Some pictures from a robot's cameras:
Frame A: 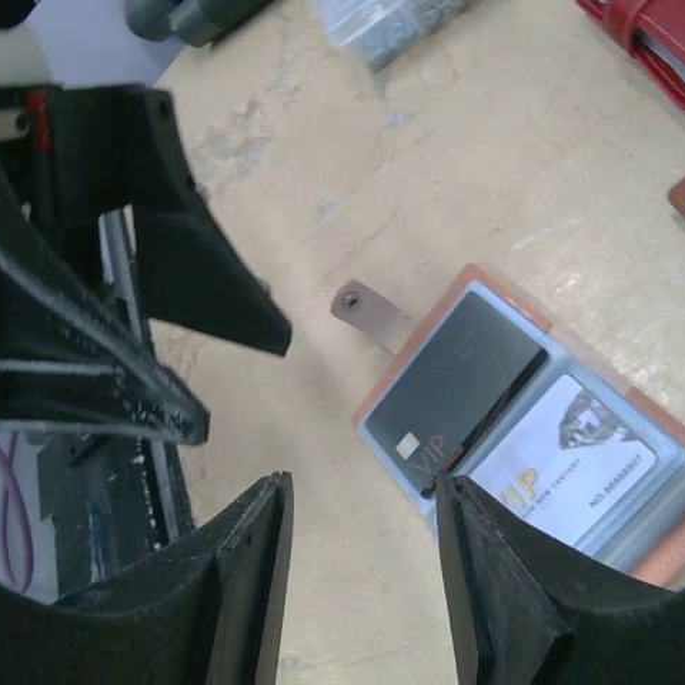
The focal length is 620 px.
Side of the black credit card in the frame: right.
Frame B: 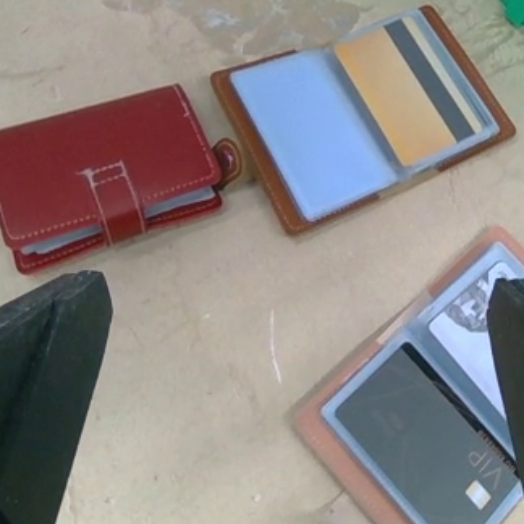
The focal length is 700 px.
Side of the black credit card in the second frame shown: right.
